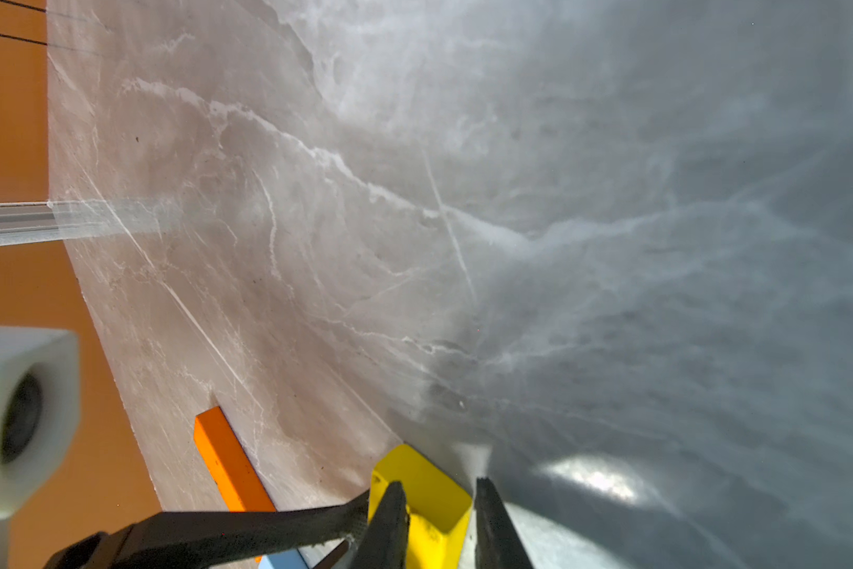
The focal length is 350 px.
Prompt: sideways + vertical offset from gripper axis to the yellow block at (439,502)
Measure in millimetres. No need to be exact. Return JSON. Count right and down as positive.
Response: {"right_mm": -1, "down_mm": 7}

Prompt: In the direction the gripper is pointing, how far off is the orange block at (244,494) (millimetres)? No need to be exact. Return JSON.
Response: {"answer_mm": 76}

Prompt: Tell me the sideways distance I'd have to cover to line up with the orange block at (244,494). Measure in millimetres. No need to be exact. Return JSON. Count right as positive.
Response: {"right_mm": -118}

